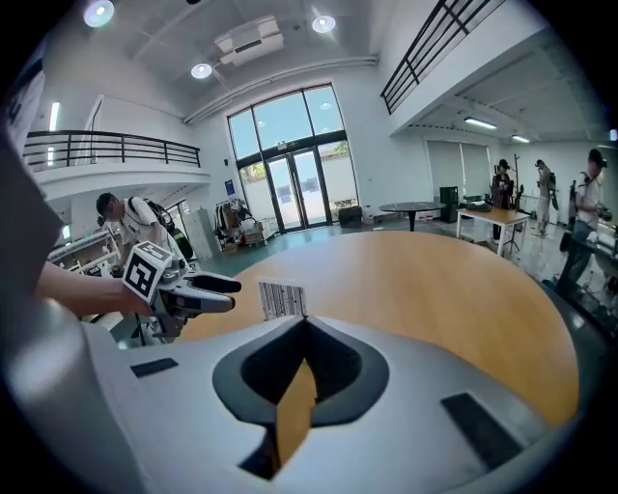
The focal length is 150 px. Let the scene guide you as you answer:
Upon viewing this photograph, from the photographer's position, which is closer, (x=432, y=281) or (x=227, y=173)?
(x=432, y=281)

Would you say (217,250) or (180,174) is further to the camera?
(217,250)

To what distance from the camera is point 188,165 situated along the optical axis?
3.399 meters

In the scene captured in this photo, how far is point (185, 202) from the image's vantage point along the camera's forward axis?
440.4 cm

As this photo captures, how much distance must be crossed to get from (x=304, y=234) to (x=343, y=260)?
3.394 meters

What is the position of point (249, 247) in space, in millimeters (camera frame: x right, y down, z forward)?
(-1590, -5, 3984)

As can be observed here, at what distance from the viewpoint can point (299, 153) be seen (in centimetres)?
364.3

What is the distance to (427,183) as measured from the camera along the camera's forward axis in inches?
126.11

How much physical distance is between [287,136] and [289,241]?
2.977 metres

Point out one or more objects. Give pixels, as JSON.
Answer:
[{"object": "card", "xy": [284, 299]}]

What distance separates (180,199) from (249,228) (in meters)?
3.627

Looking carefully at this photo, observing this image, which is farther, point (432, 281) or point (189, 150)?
point (189, 150)

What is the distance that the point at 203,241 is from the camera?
4233mm

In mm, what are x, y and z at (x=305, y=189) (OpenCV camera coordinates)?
(-2, -1656, 3982)

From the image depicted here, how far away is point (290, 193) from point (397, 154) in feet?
10.347

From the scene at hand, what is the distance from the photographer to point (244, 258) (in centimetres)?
329.0

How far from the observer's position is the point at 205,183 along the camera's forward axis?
3.890 meters

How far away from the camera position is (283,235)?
4.286 meters
